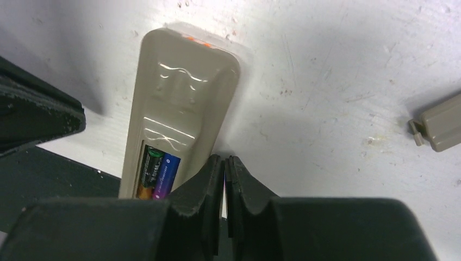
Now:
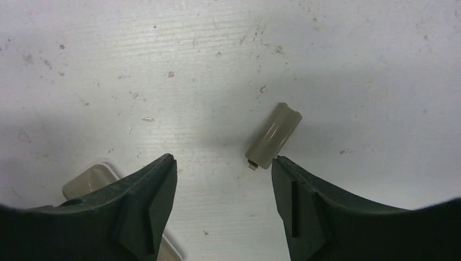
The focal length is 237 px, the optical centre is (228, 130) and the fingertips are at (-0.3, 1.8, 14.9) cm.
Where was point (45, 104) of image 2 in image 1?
out of view
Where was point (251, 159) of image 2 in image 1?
[430, 127]
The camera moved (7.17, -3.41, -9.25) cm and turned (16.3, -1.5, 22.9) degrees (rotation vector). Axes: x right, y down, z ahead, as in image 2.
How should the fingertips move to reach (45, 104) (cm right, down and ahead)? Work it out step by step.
In image 1: out of view, so can't triangulate
Depth by eye ≈ 21.0 cm
Right of the camera ≈ -16.5 cm
Down from the camera ≈ -2.3 cm
From the fingertips = (right, down, depth) − fingertips = (-16.5, -2.3, 21.0) − (-0.3, 1.8, 14.9) = (-16.2, -4.1, 6.1) cm
Between the fingers? no
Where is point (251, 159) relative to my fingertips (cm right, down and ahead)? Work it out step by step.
In image 1: (430, 127)
Lens distortion: small
Without the rotation = (430, 127) rotated by (-16.3, 1.5, -22.9) degrees = (434, 112)
Shift in x = 434 − 251 = 183 px
Pixels from centre = 434 − 228 = 206 px
Depth = (focal length × move right − pixels from centre × move ahead) ÷ shift = (237 × 7.17 − 206 × (-9.25)) ÷ 183 = (1699.29 − (-1905.5)) ÷ 183 = 3604.79 ÷ 183 = 19.7 cm
Right of the camera = (x − centre x) × depth ÷ focal length = (251 − 228) × 19.7 ÷ 237 = 1.9 cm
Down from the camera = (y − centre y) × depth ÷ focal length = (159 − 130) × 19.7 ÷ 237 = 2.4 cm
From the fingertips = (right, down, depth) − fingertips = (1.9, 2.4, 19.7) − (-0.3, 1.8, 14.9) = (2.2, 0.6, 4.8) cm
Between the fingers? no
